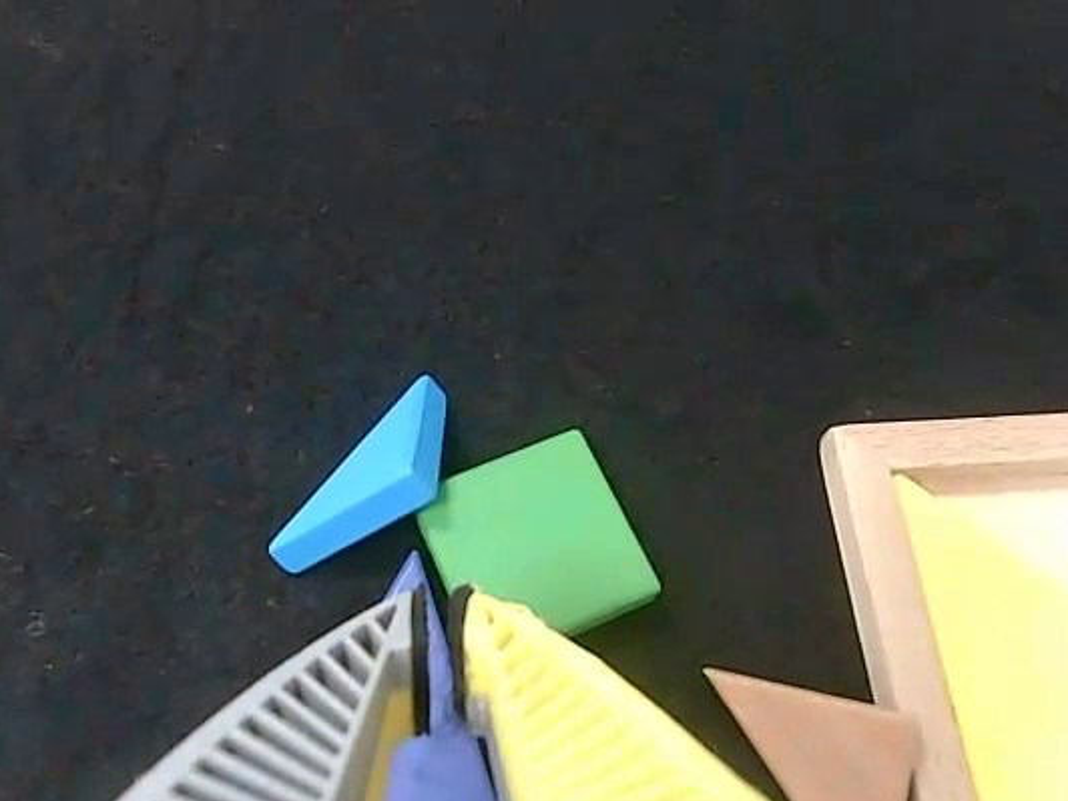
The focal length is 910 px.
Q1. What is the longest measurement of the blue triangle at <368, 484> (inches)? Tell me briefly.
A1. The real-world length of the blue triangle at <368, 484> comes to approximately 1.5 inches.

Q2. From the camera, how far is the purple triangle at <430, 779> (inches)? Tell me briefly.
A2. From where the picture was taken, the purple triangle at <430, 779> is about 5.9 inches away.

